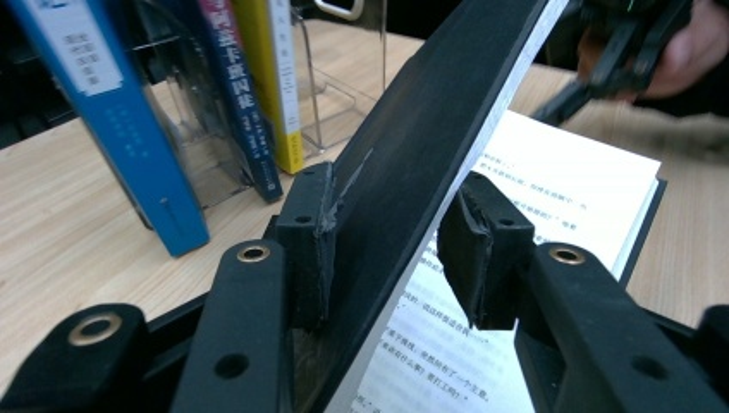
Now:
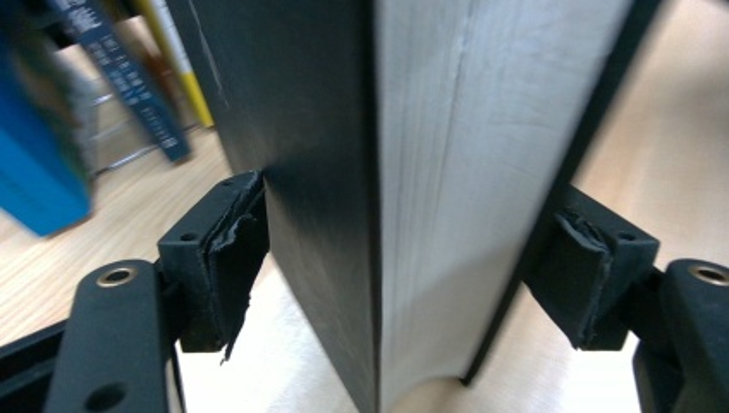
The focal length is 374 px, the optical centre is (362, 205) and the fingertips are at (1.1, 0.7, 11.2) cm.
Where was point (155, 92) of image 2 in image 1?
[271, 149]
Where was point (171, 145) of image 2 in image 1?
[272, 188]
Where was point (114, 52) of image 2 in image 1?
[256, 122]
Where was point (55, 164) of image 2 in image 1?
[188, 195]
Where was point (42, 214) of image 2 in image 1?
[179, 233]
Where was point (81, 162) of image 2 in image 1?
[195, 196]
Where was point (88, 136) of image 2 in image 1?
[189, 174]
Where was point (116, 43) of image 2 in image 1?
[258, 116]
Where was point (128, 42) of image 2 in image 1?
[263, 115]
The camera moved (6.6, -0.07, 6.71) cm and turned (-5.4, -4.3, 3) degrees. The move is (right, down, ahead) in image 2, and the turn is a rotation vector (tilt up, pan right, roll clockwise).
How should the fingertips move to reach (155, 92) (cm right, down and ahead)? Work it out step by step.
Match in image 1: (271, 149)
Lens distortion: small
Without the rotation = (271, 149) rotated by (5.4, 4.3, -3) degrees = (295, 118)
Disparity in x = 295 − 155 = 140 px
Pixels from centre = 295 − 362 = -67 px
Depth = (focal length × move right − pixels from centre × move ahead) ÷ disparity = (374 × 6.6 − (-67) × 6.71) ÷ 140 = (2468.4 − (-449.57)) ÷ 140 = 2917.97 ÷ 140 = 20.8 cm
Right of the camera ≈ -11.6 cm
Down from the camera ≈ -6.4 cm
From the fingertips = (right, down, depth) − fingertips = (-11.6, -6.4, 20.8) − (1.1, 0.7, 11.2) = (-12.7, -7.1, 9.6) cm
Is that point where the fingertips would close? no
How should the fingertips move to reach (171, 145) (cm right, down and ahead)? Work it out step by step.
Match in image 1: (272, 188)
Lens distortion: small
Without the rotation = (272, 188) rotated by (5.4, 4.3, -3) degrees = (299, 157)
Disparity in x = 299 − 171 = 128 px
Pixels from centre = 299 − 362 = -63 px
Depth = (focal length × move right − pixels from centre × move ahead) ÷ disparity = (374 × 6.6 − (-63) × 6.71) ÷ 128 = (2468.4 − (-422.73)) ÷ 128 = 2891.13 ÷ 128 = 22.6 cm
Right of the camera ≈ -11.7 cm
Down from the camera ≈ -3.7 cm
From the fingertips = (right, down, depth) − fingertips = (-11.7, -3.7, 22.6) − (1.1, 0.7, 11.2) = (-12.8, -4.4, 11.4) cm
Is that point where the fingertips would close? no
